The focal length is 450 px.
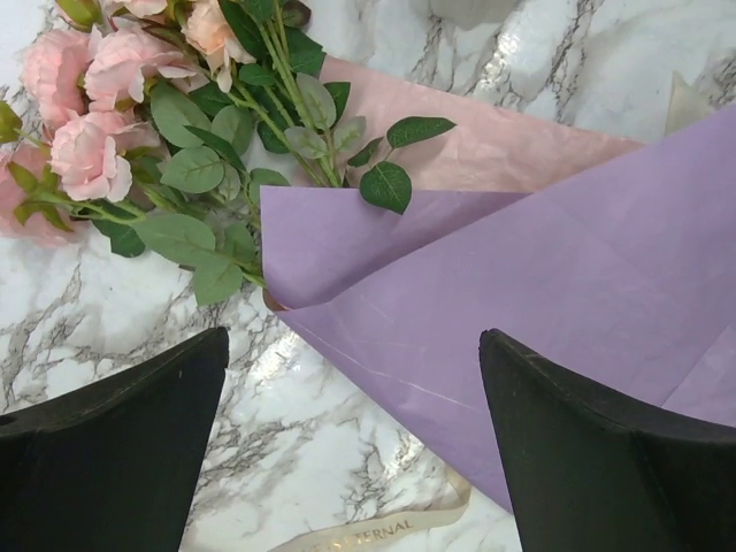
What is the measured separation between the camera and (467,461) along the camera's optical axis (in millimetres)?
331

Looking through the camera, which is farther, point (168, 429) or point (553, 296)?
point (553, 296)

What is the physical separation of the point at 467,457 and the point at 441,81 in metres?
0.278

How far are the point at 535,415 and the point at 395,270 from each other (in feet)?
0.594

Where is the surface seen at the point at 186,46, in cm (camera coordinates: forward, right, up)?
(29.0, -12.0, 15.3)

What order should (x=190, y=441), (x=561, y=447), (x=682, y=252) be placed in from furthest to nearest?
1. (x=682, y=252)
2. (x=190, y=441)
3. (x=561, y=447)

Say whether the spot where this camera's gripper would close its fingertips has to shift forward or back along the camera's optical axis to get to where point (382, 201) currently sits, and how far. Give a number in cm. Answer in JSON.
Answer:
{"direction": "forward", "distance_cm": 13.5}

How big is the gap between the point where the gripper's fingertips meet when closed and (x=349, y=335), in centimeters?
14.3

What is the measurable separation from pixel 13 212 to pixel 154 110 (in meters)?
0.120

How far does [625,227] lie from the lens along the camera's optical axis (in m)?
0.285

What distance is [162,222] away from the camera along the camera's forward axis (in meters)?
0.298

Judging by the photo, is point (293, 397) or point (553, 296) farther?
point (293, 397)

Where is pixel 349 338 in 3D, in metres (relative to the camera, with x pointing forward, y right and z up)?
(0.292, -0.014, -0.037)

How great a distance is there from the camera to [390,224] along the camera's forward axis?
0.299m

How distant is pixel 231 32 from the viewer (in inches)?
11.05

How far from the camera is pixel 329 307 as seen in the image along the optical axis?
0.940ft

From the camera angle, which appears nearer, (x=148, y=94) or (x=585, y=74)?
(x=148, y=94)

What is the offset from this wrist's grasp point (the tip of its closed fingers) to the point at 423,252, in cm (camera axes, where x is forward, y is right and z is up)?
(12.5, 3.8, 3.6)

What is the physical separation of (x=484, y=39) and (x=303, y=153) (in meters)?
0.160

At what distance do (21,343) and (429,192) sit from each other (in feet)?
1.179

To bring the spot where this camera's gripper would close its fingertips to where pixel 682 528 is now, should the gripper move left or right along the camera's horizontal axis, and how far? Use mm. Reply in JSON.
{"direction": "right", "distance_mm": 47}

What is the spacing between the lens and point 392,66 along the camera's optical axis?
33.3 centimetres

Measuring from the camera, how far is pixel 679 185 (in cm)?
27.6

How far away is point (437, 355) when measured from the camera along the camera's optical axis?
0.292m

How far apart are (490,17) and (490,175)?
0.112 metres

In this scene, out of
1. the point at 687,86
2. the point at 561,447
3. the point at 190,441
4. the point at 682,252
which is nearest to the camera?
the point at 561,447

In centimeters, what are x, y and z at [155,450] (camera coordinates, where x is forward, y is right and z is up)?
(10.0, -4.8, -3.8)
